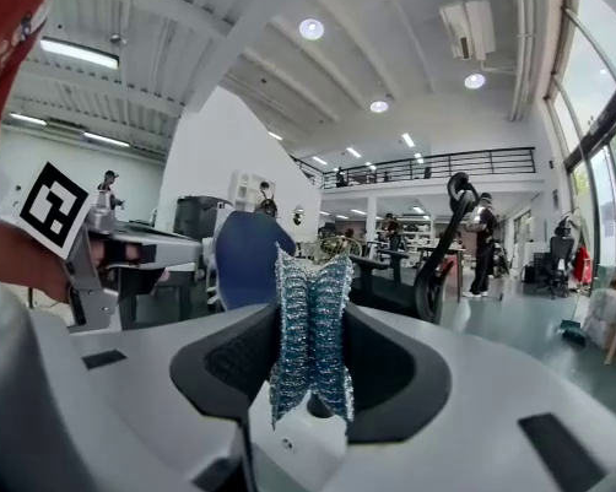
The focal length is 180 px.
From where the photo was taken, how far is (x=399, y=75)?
12.568ft

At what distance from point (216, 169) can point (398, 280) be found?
11.207ft

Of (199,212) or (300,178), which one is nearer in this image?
(199,212)

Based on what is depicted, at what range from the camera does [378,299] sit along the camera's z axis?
2.815 feet

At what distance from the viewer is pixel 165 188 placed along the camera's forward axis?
2185 mm

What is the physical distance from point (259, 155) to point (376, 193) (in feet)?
13.15

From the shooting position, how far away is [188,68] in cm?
147.0

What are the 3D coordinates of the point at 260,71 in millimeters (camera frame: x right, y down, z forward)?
(-1664, -5679, 4486)

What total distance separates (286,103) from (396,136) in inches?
175.76

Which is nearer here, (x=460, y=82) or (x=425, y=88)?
(x=460, y=82)

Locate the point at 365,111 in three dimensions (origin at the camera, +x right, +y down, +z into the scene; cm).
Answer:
(219.6, -514.9, 582.3)

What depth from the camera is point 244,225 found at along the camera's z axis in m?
0.97

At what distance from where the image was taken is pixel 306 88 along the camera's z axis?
525.1 cm

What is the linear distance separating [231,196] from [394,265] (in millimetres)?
3223

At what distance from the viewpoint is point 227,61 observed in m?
1.25

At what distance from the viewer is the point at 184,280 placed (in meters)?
0.94
